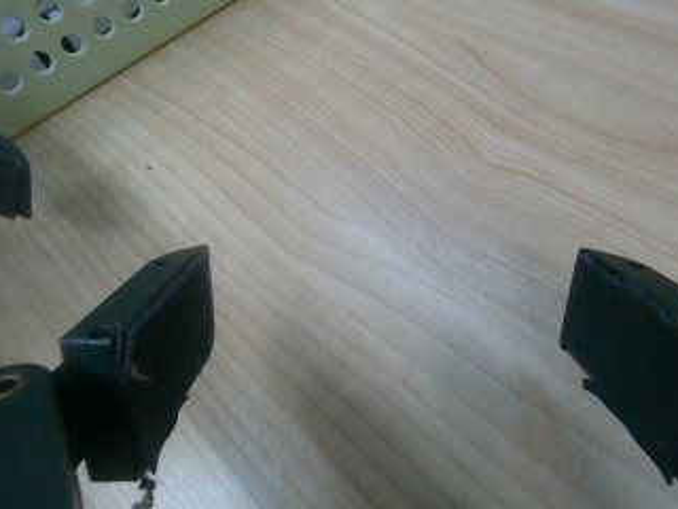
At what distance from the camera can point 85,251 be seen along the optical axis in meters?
0.165

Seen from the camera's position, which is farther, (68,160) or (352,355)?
(68,160)

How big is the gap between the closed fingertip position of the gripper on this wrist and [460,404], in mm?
40

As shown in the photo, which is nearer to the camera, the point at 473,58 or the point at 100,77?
the point at 473,58

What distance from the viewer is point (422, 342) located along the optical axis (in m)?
0.130

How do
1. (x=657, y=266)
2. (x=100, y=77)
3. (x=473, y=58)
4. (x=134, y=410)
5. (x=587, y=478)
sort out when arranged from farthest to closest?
(x=100, y=77)
(x=473, y=58)
(x=657, y=266)
(x=587, y=478)
(x=134, y=410)

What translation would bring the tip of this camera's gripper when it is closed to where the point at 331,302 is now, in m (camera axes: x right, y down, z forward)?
(-0.012, 0.008, 0.028)

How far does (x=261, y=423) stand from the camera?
0.125 meters

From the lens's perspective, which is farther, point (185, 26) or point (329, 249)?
point (185, 26)

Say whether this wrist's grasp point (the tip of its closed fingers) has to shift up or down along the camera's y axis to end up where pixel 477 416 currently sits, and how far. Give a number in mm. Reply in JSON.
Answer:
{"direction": "down", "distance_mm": 35}

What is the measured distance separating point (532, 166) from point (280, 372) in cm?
10.6

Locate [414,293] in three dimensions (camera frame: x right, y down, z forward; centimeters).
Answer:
(2.2, 1.2, 13.8)

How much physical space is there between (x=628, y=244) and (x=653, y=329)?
0.075 meters

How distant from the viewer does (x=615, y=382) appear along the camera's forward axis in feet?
0.264

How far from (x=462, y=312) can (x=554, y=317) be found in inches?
0.97

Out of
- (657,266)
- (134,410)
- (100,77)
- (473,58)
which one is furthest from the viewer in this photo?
(100,77)

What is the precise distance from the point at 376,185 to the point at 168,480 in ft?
0.358

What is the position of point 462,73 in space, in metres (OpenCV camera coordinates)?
(0.050, -0.073, 0.184)

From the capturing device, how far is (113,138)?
0.637ft

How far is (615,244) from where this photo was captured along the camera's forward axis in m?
0.136

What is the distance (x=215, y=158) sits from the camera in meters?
0.179

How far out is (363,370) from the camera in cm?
12.8

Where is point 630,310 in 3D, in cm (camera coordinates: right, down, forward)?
(4.9, 0.9, 7.6)

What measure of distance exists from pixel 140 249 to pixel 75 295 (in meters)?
0.026

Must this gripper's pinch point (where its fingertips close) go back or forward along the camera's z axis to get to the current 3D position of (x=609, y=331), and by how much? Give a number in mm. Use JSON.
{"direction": "back", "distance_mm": 31}

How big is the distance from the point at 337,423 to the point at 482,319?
4.9cm

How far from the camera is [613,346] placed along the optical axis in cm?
8.0
